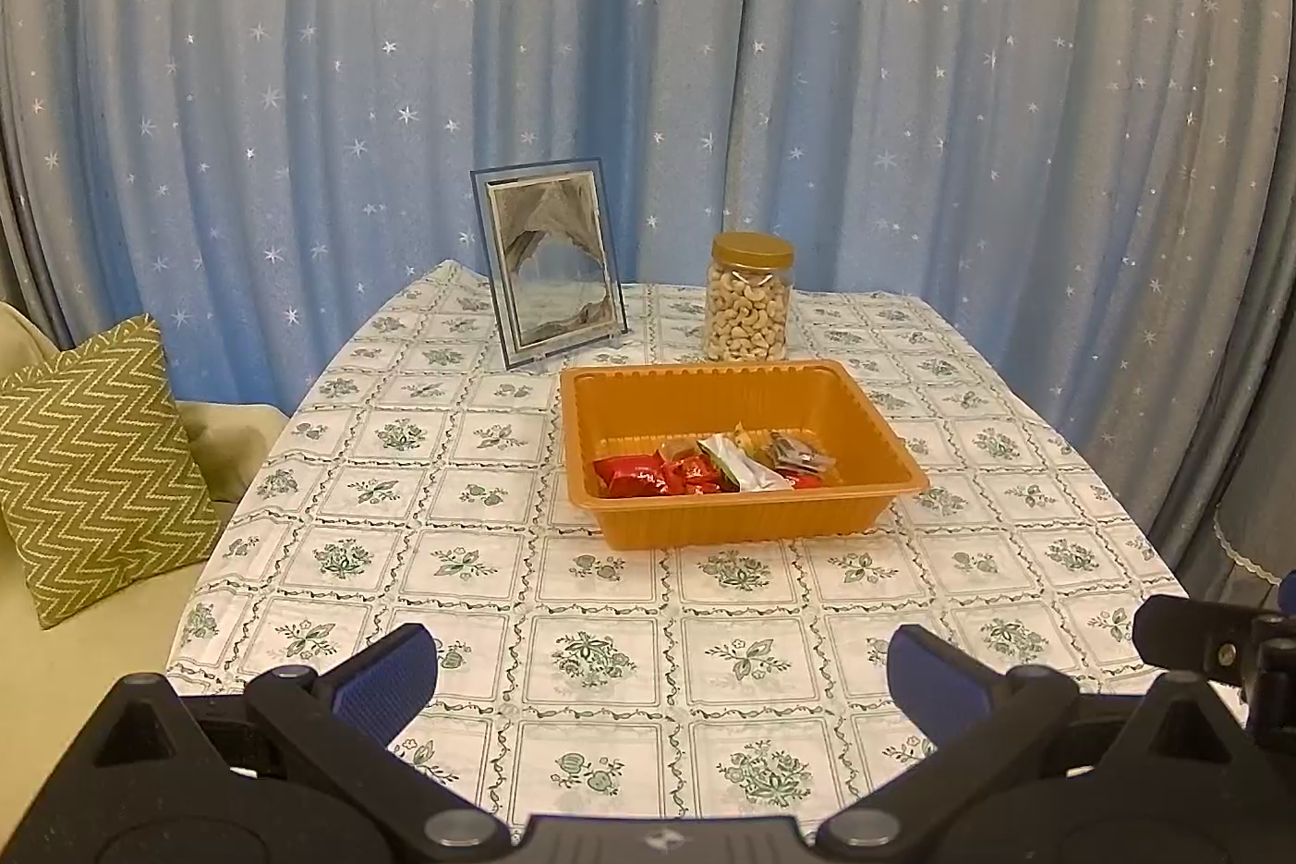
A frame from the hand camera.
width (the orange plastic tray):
270 millimeters
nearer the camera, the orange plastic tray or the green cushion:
the orange plastic tray
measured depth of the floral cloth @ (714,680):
419 millimeters
